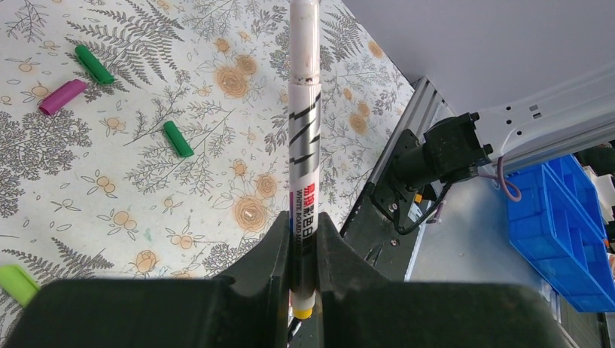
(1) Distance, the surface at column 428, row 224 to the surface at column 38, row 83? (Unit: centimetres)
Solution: Around 54.8 cm
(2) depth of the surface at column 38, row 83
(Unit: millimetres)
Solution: Around 286 mm
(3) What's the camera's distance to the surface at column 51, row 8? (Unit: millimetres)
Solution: Around 316 mm
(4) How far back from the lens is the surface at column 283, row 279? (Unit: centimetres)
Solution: Around 7.4 cm
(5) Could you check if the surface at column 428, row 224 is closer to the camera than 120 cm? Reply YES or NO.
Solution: YES
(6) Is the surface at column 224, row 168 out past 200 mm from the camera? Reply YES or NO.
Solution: YES
